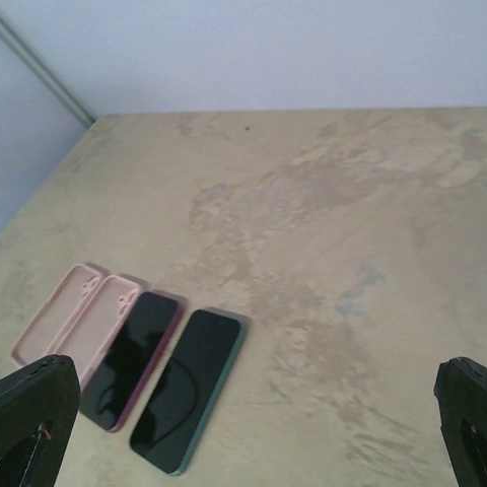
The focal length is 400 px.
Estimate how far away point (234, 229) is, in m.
0.481
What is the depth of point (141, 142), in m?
0.721
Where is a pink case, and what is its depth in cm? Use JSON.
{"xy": [56, 315], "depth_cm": 53.8}
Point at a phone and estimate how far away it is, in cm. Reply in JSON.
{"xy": [166, 433], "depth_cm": 35.7}
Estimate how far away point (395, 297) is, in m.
0.343
